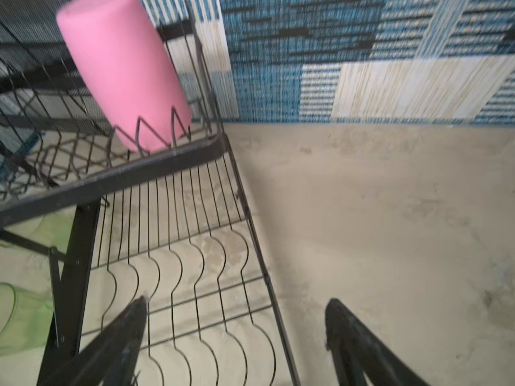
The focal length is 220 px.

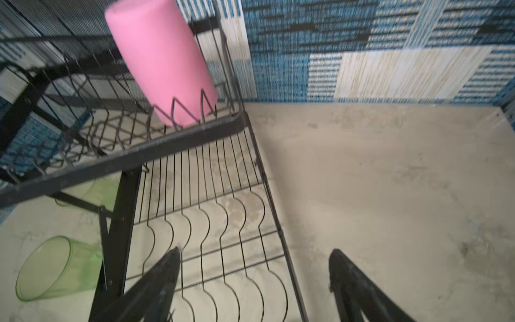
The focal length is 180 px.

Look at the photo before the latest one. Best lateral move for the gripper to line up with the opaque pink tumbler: left.
